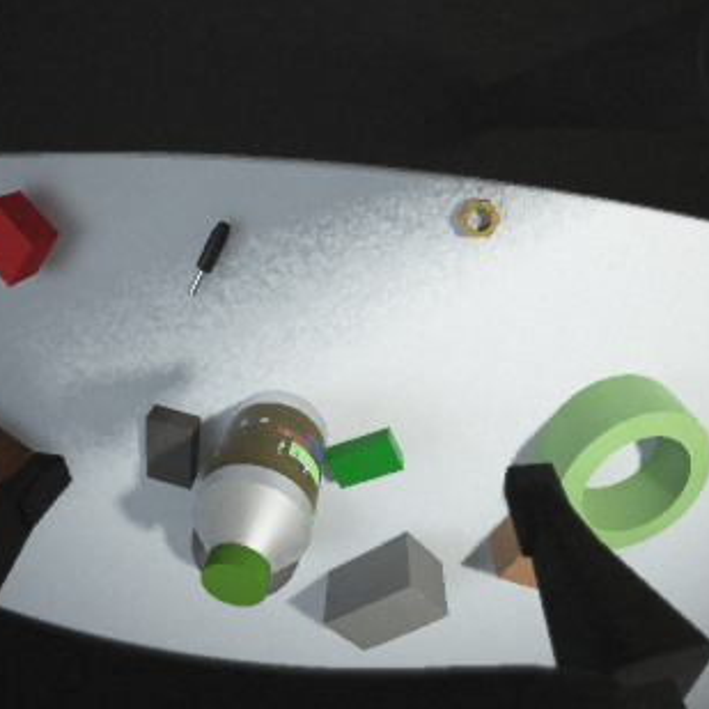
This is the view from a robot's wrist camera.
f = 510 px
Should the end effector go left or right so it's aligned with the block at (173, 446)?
Left!

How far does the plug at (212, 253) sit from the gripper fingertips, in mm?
Estimated at 189 mm.

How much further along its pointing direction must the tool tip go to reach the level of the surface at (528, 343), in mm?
Around 189 mm to go.

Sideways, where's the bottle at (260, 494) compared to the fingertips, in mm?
That's 34 mm to the left.

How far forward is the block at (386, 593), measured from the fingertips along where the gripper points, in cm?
Estimated 14.2 cm.

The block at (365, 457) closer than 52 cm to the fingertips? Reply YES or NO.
YES.

